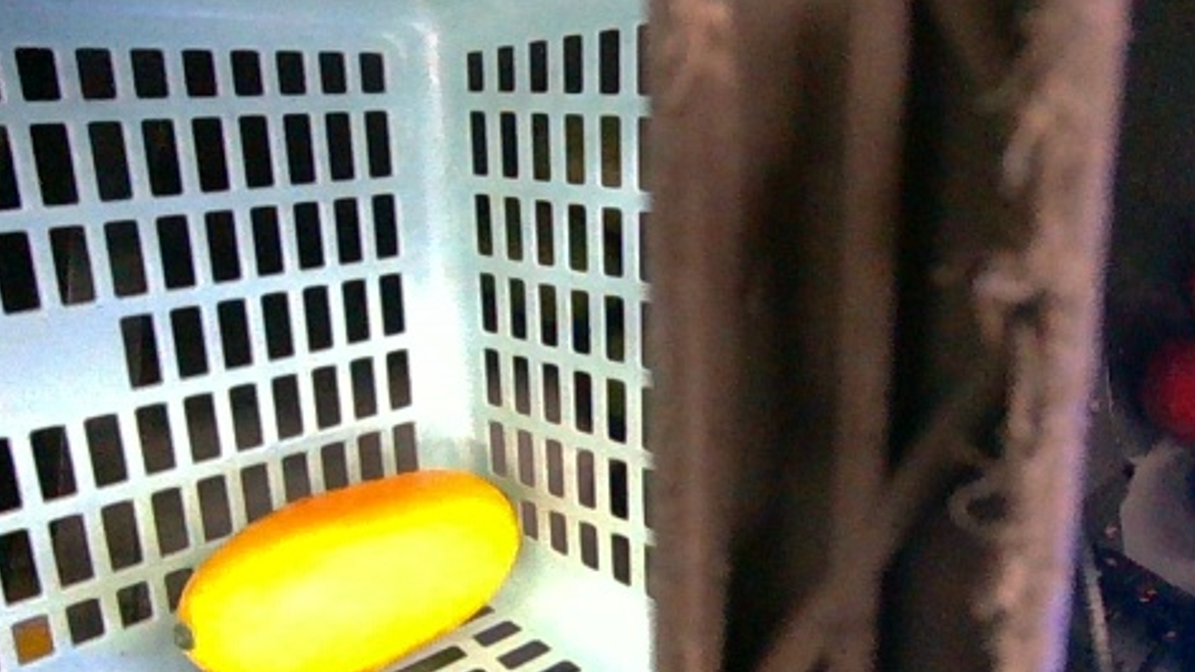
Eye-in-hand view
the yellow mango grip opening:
60 mm
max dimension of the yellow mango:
110 mm
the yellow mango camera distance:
311 mm
